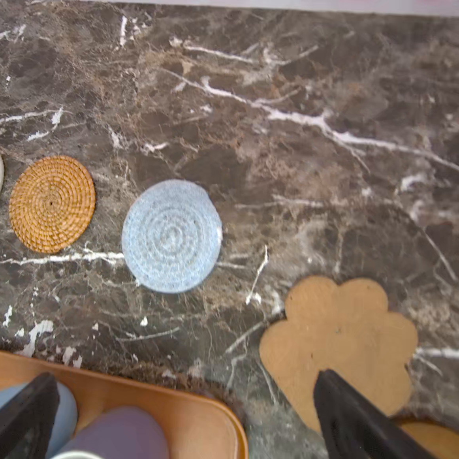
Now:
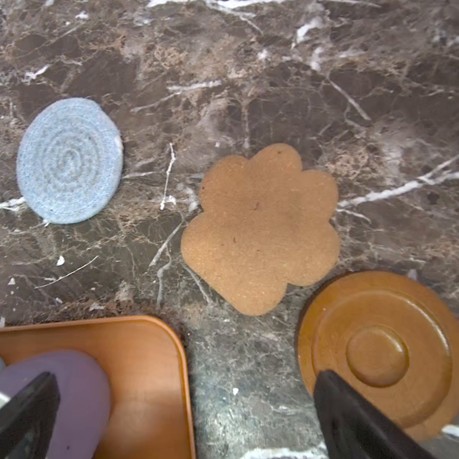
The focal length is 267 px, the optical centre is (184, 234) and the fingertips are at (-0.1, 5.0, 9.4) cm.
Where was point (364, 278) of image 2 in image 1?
[431, 431]
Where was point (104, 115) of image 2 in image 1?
[210, 205]
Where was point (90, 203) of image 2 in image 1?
[183, 280]
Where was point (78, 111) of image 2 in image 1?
[188, 194]
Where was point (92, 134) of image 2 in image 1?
[197, 218]
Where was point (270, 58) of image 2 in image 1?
[373, 196]
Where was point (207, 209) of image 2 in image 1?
[291, 319]
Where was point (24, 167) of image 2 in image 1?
[130, 229]
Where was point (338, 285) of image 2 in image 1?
[406, 431]
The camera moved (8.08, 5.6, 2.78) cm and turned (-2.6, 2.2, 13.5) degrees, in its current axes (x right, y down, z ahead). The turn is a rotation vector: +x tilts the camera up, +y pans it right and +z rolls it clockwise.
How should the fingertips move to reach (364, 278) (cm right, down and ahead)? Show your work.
Same point in image 1: (431, 431)
Lens distortion: small
With the camera's turn undone = (431, 431) rotated by (2.6, -2.2, -13.5) degrees = (441, 349)
Disparity in x = 441 - 364 = 77 px
Pixels from centre = 441 - 184 = 257 px
Depth = (focal length × move right - pixels from centre × move ahead) / disparity = (267 × 8.08 - 257 × 2.78) / 77 = (2157.36 - 714.46) / 77 = 1442.9 / 77 = 18.7 cm
Right of the camera ≈ 12.6 cm
Down from the camera ≈ 2.9 cm
Offset = (right, down, depth) - fingertips = (12.6, 2.9, 18.7) - (-0.1, 5.0, 9.4) = (12.7, -2.1, 9.3) cm
Between the fingers? no
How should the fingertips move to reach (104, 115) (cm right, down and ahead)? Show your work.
Same point in image 1: (210, 205)
Lens distortion: small
With the camera's turn undone = (210, 205) rotated by (2.6, -2.2, -13.5) degrees = (191, 189)
Disparity in x = 191 - 104 = 87 px
Pixels from centre = 191 - 184 = 7 px
Depth = (focal length × move right - pixels from centre × move ahead) / disparity = (267 × 8.08 - 7 × 2.78) / 87 = (2157.36 - 19.46) / 87 = 2137.9 / 87 = 24.6 cm
Right of the camera ≈ -7.4 cm
Down from the camera ≈ -10.2 cm
Offset = (right, down, depth) - fingertips = (-7.4, -10.2, 24.6) - (-0.1, 5.0, 9.4) = (-7.3, -15.2, 15.2) cm
Between the fingers? no
